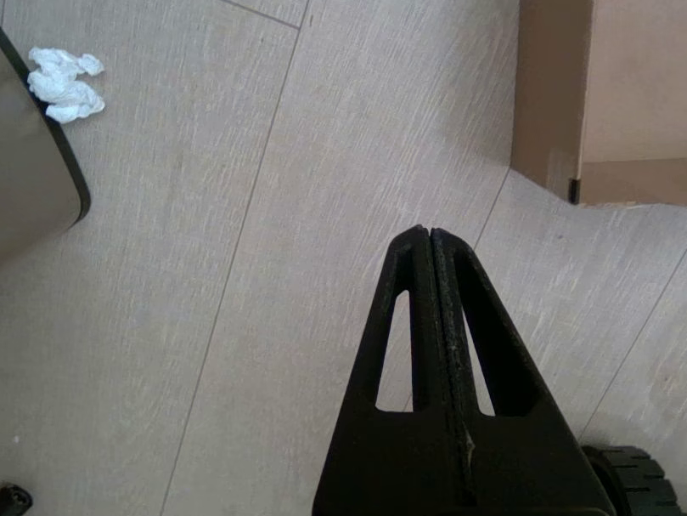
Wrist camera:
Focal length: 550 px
**Looking at this photo, what's the depth of point column 643, row 407? No need to be exact. Reply in plain English.**
It's 57 cm away.

**Which is closer to the camera if you compare point column 633, row 401 and point column 579, row 88? Reply in plain English.**
The closer one is point column 579, row 88.

**Depth reading at point column 682, row 105? No need to be exact. Reply in plain English.**
About 45 cm.

**Give the depth of point column 274, row 180 relative to the camera. No need to be exact. Reply in plain English.**
I'd say 47 cm.

**Is point column 188, row 482 less than 140 cm from the camera? (Y/N)**
Y

